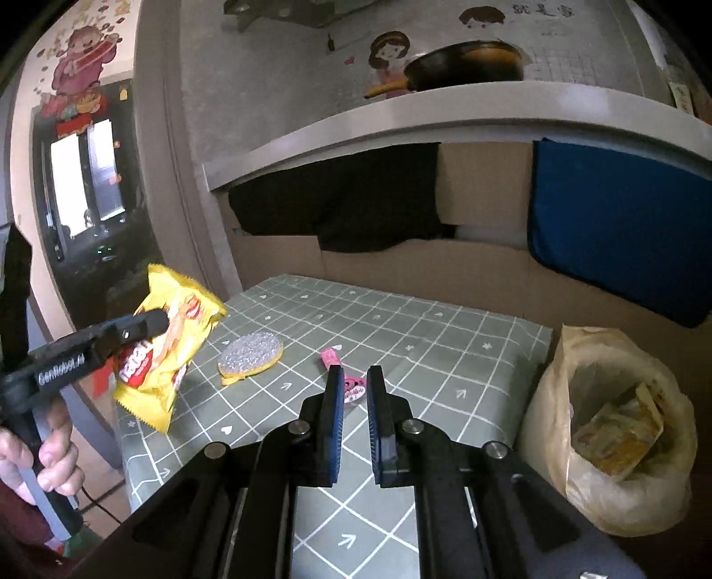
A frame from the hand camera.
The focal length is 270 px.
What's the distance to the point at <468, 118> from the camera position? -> Its depth is about 283 millimetres.
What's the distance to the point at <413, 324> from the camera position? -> I'd estimate 427 millimetres.
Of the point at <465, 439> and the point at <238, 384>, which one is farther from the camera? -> The farther one is the point at <238, 384>.
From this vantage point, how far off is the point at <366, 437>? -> Approximately 255 millimetres.
